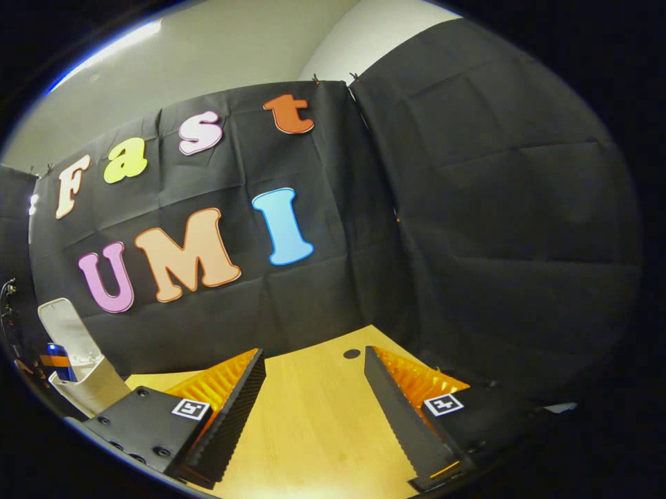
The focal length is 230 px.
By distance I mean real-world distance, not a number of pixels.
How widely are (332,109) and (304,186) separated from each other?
34.7cm

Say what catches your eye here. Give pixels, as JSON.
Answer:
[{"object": "blue can", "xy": [56, 360]}, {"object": "bin", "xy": [85, 384]}, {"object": "wooden desktop", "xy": [314, 430]}]

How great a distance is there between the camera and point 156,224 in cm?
54.2

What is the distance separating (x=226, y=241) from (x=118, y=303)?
1.610ft

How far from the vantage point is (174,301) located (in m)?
0.57

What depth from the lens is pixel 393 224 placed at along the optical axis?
2.504 ft

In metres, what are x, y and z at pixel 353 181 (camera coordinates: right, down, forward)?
(0.071, -0.253, 0.720)

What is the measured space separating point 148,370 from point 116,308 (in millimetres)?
315

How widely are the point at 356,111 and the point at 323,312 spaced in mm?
814

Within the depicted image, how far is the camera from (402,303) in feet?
2.68

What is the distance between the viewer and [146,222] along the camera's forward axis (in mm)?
528

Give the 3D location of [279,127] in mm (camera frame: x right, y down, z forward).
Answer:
(-156, -459, 634)

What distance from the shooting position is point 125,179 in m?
0.48

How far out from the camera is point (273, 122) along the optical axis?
2.056 feet

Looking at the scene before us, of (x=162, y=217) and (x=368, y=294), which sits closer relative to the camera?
(x=162, y=217)

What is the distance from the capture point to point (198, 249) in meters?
0.59
